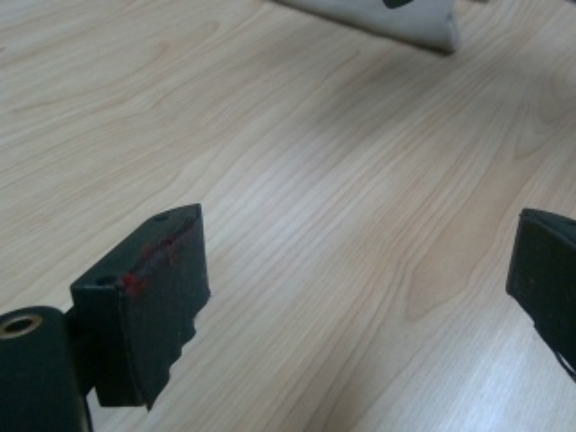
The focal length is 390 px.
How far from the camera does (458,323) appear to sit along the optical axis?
16.0 centimetres

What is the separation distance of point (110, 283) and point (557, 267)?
0.288 ft

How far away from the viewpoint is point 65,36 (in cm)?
26.6

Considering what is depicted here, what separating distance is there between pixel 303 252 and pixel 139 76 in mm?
156

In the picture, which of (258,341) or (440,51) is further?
(440,51)

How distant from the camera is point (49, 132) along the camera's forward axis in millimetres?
215

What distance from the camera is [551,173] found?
8.38 inches

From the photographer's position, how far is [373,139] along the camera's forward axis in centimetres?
22.3

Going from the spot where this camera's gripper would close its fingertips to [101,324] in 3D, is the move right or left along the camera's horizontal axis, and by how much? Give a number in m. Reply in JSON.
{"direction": "left", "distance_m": 0.051}

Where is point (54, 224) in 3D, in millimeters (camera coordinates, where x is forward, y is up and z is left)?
(182, -4, 103)

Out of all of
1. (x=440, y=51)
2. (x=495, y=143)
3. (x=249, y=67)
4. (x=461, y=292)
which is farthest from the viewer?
(x=440, y=51)

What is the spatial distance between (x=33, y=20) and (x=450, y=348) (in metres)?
0.32

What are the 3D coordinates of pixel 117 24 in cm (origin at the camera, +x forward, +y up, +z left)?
(27.8, 13.1, 11.6)

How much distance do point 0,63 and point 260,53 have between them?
154 millimetres

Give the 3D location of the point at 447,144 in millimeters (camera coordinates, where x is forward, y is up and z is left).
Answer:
(223, 42, -94)

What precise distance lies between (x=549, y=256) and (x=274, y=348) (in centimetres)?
10.4

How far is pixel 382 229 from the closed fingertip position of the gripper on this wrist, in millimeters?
79

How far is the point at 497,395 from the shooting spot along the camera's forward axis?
0.470ft

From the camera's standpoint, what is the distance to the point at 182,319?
86mm

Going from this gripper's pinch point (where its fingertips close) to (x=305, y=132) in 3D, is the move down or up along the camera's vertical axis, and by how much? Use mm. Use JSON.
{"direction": "up", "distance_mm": 55}

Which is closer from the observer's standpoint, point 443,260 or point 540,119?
point 443,260

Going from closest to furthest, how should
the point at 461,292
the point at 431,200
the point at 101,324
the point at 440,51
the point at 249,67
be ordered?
the point at 101,324
the point at 461,292
the point at 431,200
the point at 249,67
the point at 440,51

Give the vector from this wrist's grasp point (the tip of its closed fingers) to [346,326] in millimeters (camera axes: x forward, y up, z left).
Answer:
(46, -38, -4)

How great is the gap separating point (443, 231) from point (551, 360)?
71 mm

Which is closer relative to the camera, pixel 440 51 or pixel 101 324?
pixel 101 324

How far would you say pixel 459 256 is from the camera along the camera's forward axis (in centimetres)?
17.9

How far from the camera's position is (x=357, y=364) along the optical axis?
0.15 metres
